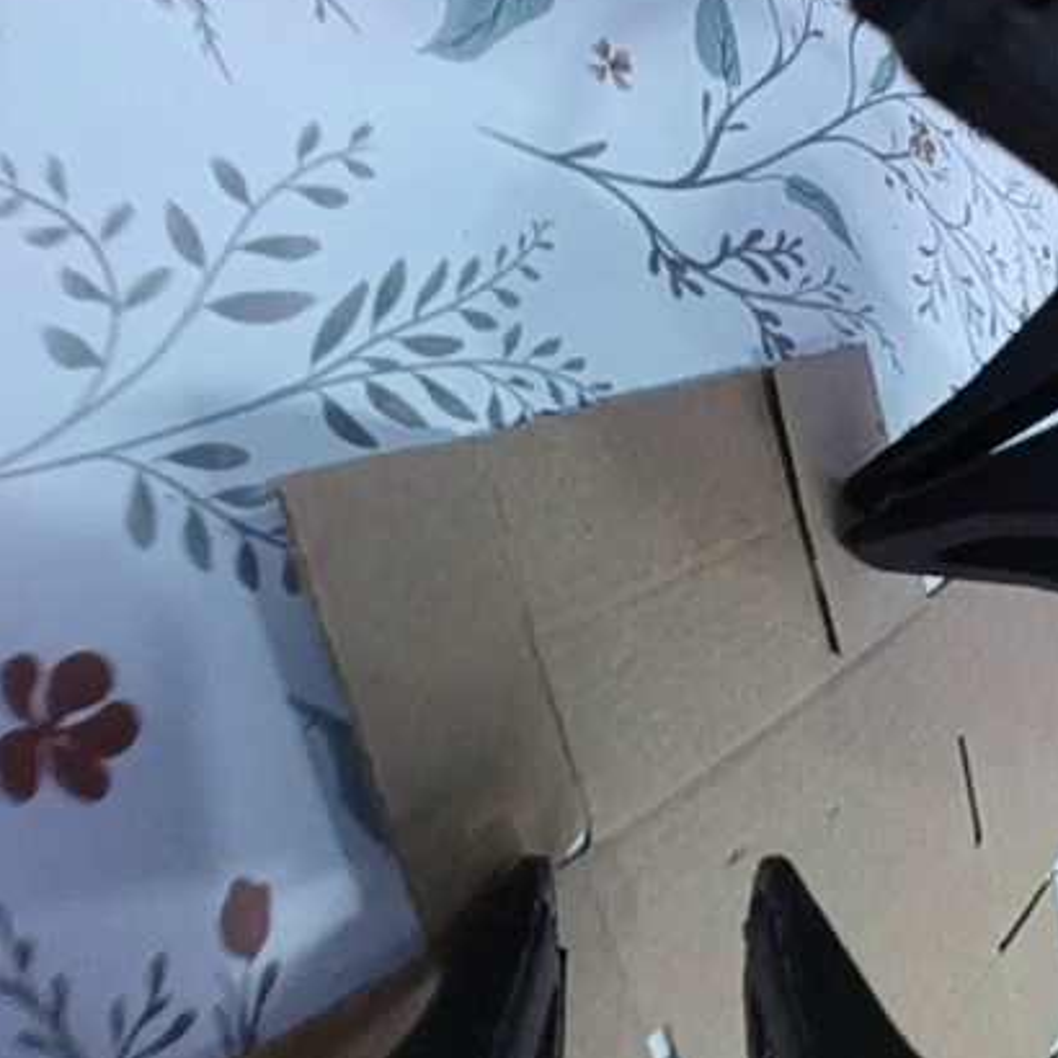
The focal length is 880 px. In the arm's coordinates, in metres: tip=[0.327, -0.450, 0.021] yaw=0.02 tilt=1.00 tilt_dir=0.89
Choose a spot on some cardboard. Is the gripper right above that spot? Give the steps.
Cardboard: at (602, 625)
Going straight down, the gripper lands at: (547, 872)
Gap right in the picture ≈ 0.008 m
Gap up in the picture ≈ 0.034 m
Picture right, in the arm's axes = (cos(yaw), sin(yaw)) = (cos(0.02), sin(0.02)) = (1.000, 0.020)
Picture up, in the arm's axes = (-sin(yaw), cos(yaw)) = (-0.020, 1.000)
Move = gap right × picture right + gap up × picture up = 0.008 × (1.000, 0.020) + 0.034 × (-0.020, 1.000) = (0.007, 0.034) m
Goal = tip + move = (0.327, -0.450) + (0.007, 0.034) = (0.334, -0.416) m
Distance to move = √(0.007² + 0.034²) = 0.035 m
Lined up (within 0.02 m)? 0.035 ≥ 0.02, so no
